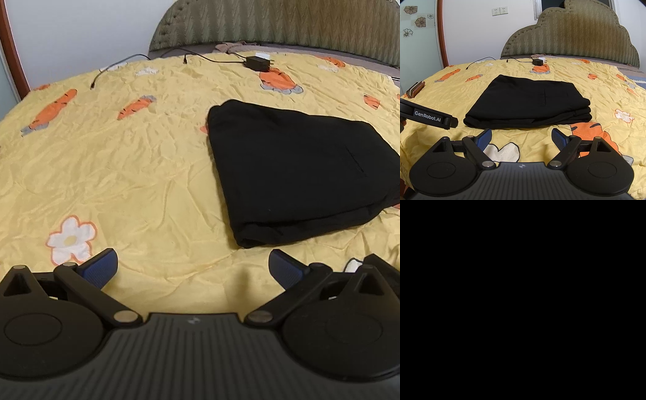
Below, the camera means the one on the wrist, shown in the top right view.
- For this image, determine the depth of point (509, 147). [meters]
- 0.195 metres
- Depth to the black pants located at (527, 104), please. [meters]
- 0.265 metres
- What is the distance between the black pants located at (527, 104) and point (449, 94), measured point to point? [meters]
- 0.337 metres
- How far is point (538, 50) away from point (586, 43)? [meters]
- 0.595 metres
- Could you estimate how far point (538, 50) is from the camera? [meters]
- 1.140 metres
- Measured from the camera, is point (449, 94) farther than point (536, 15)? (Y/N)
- N
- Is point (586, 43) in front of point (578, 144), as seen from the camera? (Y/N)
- N
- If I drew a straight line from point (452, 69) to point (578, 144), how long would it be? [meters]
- 0.954 metres
